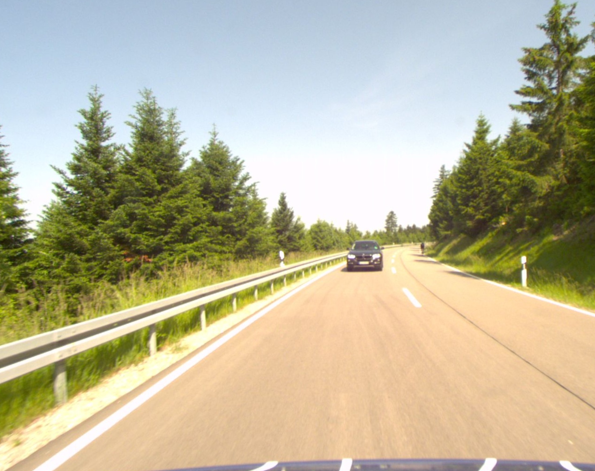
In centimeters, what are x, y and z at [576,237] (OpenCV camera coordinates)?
(1238, 7, 1749)

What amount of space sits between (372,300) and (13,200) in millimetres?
9680

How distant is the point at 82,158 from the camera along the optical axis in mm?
21260

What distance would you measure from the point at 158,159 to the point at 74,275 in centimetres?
655

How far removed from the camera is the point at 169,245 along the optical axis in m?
22.8

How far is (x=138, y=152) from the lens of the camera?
73.1 feet

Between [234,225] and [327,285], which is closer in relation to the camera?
[327,285]

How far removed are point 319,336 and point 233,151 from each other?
21.1 m

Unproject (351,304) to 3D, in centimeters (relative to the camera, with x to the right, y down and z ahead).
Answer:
(153, 188, 1153)

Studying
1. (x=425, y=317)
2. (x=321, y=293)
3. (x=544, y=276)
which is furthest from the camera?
(x=544, y=276)

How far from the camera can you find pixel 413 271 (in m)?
22.2

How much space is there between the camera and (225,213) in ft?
80.2

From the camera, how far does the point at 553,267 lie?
1599 centimetres

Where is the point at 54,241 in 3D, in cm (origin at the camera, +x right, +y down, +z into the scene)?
(-1099, 34, 2116)

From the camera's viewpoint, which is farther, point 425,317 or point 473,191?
point 473,191

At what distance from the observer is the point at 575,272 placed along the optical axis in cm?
1415

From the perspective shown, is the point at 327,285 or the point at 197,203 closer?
the point at 327,285

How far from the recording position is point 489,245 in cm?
2979

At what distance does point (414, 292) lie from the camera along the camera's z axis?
13159 mm

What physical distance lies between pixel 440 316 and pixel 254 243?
17.6 meters

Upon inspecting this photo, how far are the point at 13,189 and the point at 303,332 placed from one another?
8.61 meters

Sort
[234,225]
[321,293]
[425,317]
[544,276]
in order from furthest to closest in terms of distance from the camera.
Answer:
[234,225] → [544,276] → [321,293] → [425,317]

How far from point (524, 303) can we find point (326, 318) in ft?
18.0
